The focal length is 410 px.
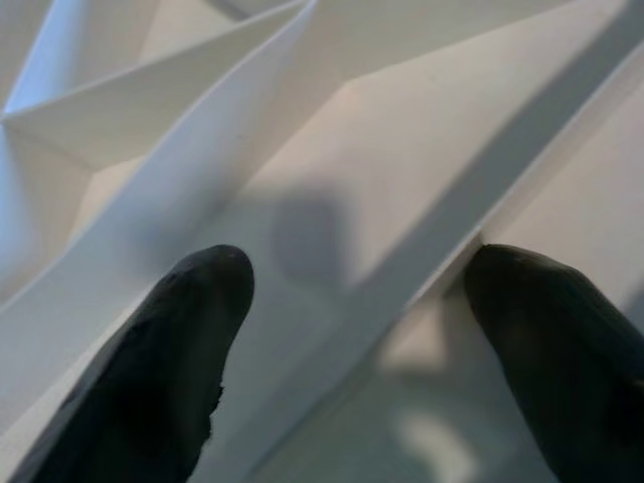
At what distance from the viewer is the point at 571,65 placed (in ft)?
0.349

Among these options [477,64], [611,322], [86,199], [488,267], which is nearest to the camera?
[611,322]

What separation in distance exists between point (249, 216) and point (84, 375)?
0.086 meters

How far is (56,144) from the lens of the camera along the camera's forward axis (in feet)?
0.565

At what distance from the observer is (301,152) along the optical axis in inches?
5.54

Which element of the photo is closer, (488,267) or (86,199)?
(488,267)

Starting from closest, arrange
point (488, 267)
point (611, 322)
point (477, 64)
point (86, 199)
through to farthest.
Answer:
point (611, 322)
point (488, 267)
point (477, 64)
point (86, 199)

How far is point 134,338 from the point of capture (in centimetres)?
6.3

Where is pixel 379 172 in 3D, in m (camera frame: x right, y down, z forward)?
(0.016, -0.021, 0.127)

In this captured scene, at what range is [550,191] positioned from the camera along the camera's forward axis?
0.332 ft

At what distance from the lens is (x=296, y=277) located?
12.5cm

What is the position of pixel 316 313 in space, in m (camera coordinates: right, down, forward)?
(-0.003, 0.021, 0.116)

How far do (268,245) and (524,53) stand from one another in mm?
95

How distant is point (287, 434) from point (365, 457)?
0.064 ft

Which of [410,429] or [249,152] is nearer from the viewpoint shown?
[410,429]

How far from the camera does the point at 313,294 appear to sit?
11.9 centimetres

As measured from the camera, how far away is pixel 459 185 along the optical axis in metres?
0.113

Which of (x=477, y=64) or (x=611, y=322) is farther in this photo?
(x=477, y=64)

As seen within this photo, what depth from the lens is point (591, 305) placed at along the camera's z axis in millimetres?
68

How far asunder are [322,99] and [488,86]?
0.055 meters

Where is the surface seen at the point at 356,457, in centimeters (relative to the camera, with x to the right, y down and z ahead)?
(0.7, 5.2, 9.7)

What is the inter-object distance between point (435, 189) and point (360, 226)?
0.024 m

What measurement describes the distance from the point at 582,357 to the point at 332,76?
11.5cm
